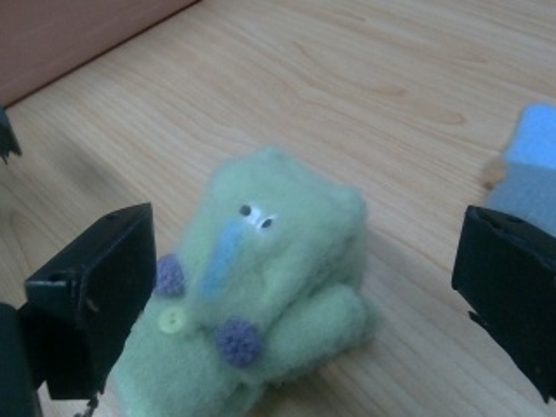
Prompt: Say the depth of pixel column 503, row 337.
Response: Roughly 7.9 centimetres.

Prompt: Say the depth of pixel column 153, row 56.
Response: Roughly 29.4 centimetres.

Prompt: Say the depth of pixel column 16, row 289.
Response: Roughly 18.3 centimetres.

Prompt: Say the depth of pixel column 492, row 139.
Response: Roughly 22.0 centimetres.

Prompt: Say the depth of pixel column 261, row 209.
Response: Roughly 14.2 centimetres.

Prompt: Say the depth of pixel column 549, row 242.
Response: Roughly 7.5 centimetres.

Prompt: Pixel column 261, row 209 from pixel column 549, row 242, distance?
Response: They're about 9.0 centimetres apart.

